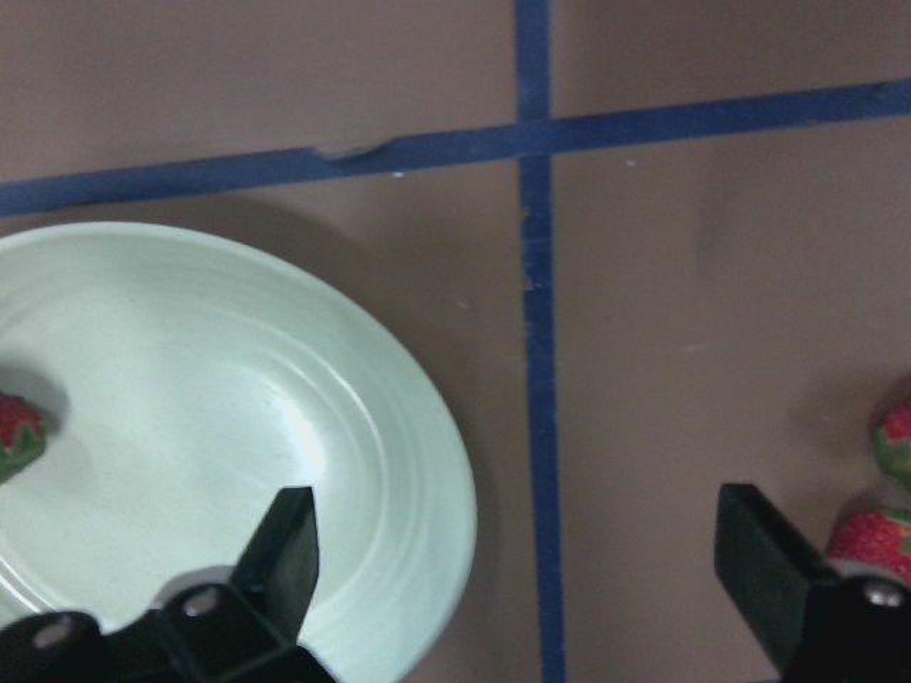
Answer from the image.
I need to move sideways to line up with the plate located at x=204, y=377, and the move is 95 millimeters left.
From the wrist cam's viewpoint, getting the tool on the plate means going up.
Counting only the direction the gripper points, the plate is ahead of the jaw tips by 51 millimeters.
